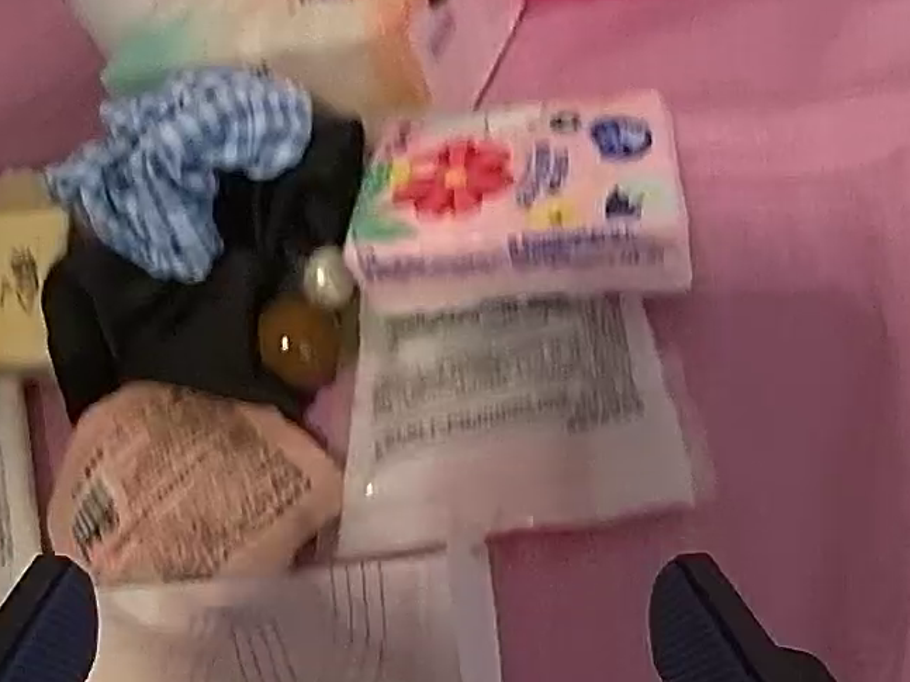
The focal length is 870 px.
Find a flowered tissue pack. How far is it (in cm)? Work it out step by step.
Pixel: (526, 191)
Edge pixels: (352, 222), (684, 190)
Apparent size = sqrt((684 - 352)^2 + (222 - 190)^2) = 334 px
True size ≈ 7.2 cm
Depth = focal length * true size / apparent size = 870 * 7.2 / 334 = 18.8 cm
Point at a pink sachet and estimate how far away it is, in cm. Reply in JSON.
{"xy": [189, 473], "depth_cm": 20.1}
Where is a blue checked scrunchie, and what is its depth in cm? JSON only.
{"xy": [182, 163], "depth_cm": 20.3}
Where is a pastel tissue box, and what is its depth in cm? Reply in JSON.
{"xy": [357, 9], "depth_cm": 24.0}
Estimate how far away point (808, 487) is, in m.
0.15
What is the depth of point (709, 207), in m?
0.21
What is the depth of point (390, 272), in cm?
18.9
